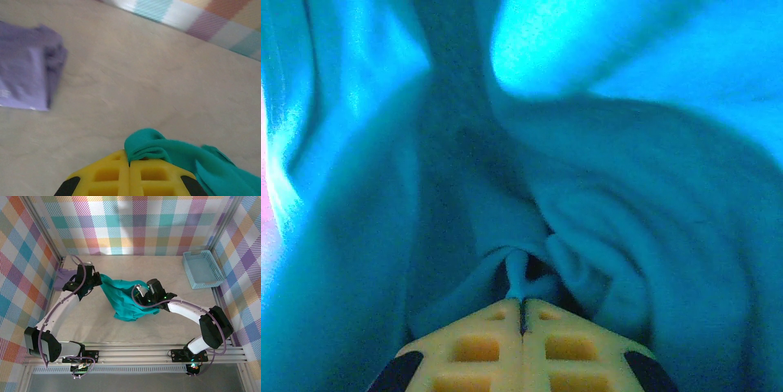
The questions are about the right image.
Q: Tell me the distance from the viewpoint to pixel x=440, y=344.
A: Pixel x=440, y=344 sits about 6.6 centimetres away.
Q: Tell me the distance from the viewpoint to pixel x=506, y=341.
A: Pixel x=506, y=341 sits about 6.7 centimetres away.
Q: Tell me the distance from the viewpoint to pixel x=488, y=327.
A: Pixel x=488, y=327 sits about 7.3 centimetres away.
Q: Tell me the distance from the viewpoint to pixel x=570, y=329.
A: Pixel x=570, y=329 sits about 7.1 centimetres away.
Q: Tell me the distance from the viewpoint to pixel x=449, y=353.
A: Pixel x=449, y=353 sits about 6.5 centimetres away.
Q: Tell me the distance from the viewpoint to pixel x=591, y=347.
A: Pixel x=591, y=347 sits about 6.8 centimetres away.
